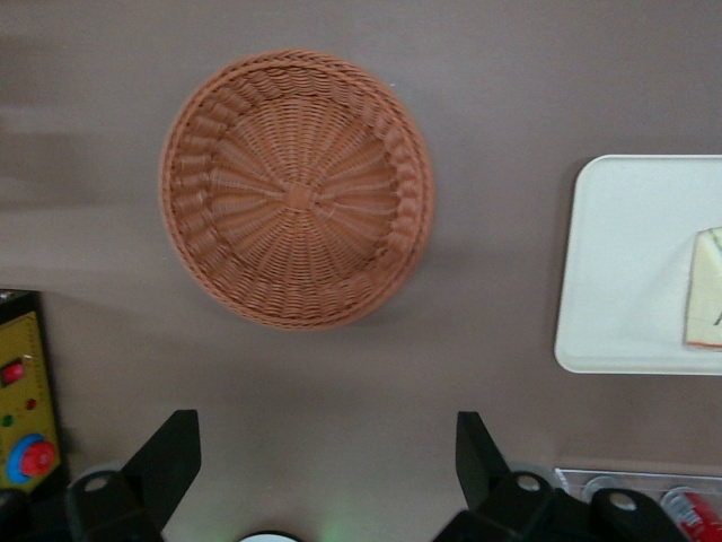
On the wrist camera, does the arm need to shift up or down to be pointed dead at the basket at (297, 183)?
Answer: Up.
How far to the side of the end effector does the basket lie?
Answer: 62 mm left.
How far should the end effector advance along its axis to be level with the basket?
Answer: 356 mm.
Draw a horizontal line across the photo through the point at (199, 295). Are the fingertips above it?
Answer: No.
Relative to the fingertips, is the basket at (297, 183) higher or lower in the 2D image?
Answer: Higher.
